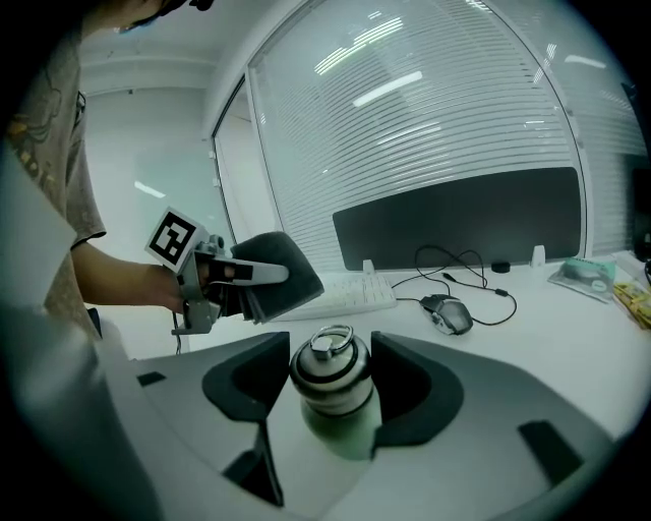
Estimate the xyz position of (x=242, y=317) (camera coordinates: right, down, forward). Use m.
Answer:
(-0.295, 0.202, 0.473)

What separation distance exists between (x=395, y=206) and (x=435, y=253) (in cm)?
18.7

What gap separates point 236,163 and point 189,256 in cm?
224.4

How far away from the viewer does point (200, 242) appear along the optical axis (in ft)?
0.544

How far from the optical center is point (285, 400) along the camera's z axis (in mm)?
171

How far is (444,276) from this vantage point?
0.370 meters

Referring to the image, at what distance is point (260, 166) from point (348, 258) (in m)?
0.760

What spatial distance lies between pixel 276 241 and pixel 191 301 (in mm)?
141

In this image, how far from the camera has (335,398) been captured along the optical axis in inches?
2.80

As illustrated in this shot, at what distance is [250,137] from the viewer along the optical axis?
1.769 metres

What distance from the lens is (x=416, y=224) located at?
16.04 inches

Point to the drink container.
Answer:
[333, 407]

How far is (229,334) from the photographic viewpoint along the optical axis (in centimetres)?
38.8

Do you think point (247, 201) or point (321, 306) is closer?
point (321, 306)

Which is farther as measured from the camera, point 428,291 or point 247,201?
point 247,201

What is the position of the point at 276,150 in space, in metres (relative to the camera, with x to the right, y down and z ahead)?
(-0.280, -0.590, 0.705)

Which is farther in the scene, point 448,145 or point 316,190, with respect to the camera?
point 316,190

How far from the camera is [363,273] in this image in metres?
0.578
